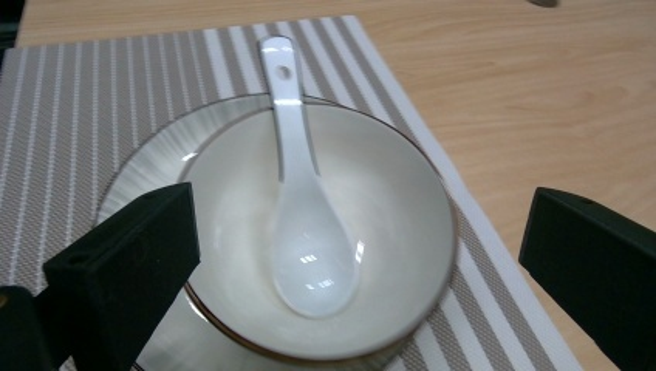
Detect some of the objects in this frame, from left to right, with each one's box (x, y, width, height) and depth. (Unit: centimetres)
- gray striped placemat: [0, 17, 580, 354]; 24.3 cm
- white ceramic plate: [101, 97, 354, 272]; 16.7 cm
- white spoon: [260, 37, 99, 281]; 16.1 cm

